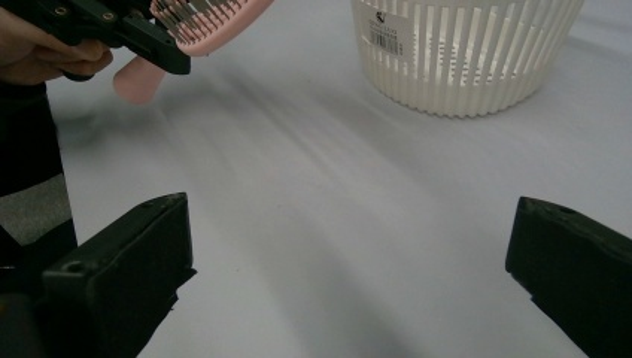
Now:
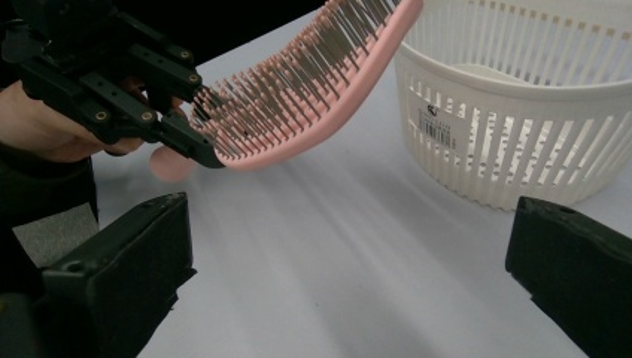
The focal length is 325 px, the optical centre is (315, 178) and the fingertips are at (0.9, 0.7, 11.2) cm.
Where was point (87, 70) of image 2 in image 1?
out of view
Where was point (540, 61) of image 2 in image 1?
out of view
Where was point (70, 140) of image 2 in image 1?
[28, 55]
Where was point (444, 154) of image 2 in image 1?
[394, 63]
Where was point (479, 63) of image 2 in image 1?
out of view
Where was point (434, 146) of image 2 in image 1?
[385, 58]
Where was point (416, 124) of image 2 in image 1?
[369, 39]
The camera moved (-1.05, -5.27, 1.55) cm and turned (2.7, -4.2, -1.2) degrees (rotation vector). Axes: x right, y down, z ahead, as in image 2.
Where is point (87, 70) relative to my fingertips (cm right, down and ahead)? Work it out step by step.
Same point in image 1: out of view, so can't triangulate
Estimated depth ≈ 18.6 cm
Right of the camera ≈ -13.2 cm
Down from the camera ≈ -6.2 cm
Offset = (right, down, depth) - fingertips = (-13.2, -6.2, 18.6) - (0.9, 0.7, 11.2) = (-14.1, -6.9, 7.4) cm
If I closed now, would that point be between the fingertips? no
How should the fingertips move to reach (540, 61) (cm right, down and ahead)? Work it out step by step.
Same point in image 1: out of view, so can't triangulate
Estimated depth ≈ 23.5 cm
Right of the camera = (x - centre x) × depth / focal length = (540 - 315) × 23.5 / 325 = 16.3 cm
Down from the camera = (y - centre y) × depth / focal length = (61 - 178) × 23.5 / 325 = -8.5 cm
Offset = (right, down, depth) - fingertips = (16.3, -8.5, 23.5) - (0.9, 0.7, 11.2) = (15.4, -9.2, 12.3) cm
If I closed now, would that point be between the fingertips? no
